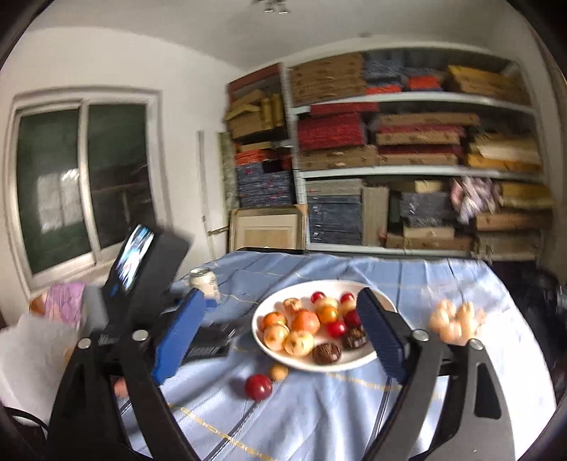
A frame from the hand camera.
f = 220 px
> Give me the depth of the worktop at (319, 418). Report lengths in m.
0.192 m from the camera.
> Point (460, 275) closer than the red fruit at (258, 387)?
No
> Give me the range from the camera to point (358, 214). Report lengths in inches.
Depth: 54.9 in.
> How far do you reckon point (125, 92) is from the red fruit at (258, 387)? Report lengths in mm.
Roughly 1793 mm in a straight line.
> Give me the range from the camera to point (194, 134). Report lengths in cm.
Point (194, 134) sits about 151.4 cm away.
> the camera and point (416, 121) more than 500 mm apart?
Yes
